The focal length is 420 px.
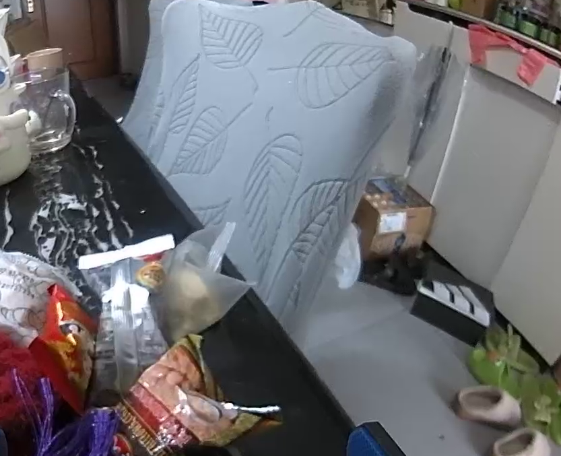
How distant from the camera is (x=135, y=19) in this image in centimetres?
325.4

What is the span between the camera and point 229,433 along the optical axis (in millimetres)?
169

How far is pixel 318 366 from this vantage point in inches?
46.81

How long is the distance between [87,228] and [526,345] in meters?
1.561

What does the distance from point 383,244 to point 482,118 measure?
617 millimetres

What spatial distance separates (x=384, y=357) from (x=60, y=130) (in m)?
1.131

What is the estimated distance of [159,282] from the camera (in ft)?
0.802

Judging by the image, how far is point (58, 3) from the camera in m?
3.073

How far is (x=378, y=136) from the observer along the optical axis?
39.6 centimetres

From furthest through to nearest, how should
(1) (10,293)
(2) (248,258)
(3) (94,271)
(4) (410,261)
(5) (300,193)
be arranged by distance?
1. (4) (410,261)
2. (2) (248,258)
3. (5) (300,193)
4. (3) (94,271)
5. (1) (10,293)

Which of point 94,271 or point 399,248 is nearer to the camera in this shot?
point 94,271

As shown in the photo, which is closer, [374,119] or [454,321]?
[374,119]

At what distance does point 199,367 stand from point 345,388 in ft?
3.426

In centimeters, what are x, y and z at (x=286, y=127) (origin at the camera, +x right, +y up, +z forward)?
(1.1, 11.7, 47.8)

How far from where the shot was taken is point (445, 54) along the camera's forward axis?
4.550ft

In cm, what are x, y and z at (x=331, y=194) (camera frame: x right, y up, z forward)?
(5.4, 3.5, 42.8)

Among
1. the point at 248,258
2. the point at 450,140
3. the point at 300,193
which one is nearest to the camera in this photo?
the point at 300,193

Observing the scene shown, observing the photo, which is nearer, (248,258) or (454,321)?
(248,258)

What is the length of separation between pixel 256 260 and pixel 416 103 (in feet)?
4.347

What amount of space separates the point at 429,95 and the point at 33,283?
1.562 meters

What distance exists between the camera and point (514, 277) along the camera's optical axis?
134.6 cm

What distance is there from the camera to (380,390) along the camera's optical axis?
3.777 feet

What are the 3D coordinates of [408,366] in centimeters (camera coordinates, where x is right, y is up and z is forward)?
(42.8, -41.7, 124.3)
